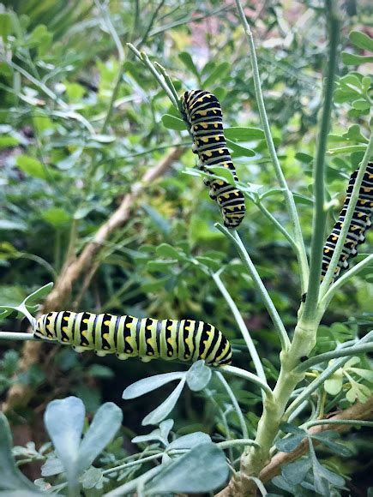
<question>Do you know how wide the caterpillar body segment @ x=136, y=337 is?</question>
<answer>0.8 cm</answer>
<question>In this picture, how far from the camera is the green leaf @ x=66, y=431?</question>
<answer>12.1 cm</answer>
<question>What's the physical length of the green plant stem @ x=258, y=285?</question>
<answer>3.2 cm</answer>
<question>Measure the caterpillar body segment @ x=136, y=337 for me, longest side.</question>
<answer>4.6 cm</answer>
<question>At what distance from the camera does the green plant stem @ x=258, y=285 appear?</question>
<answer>15.9 cm</answer>
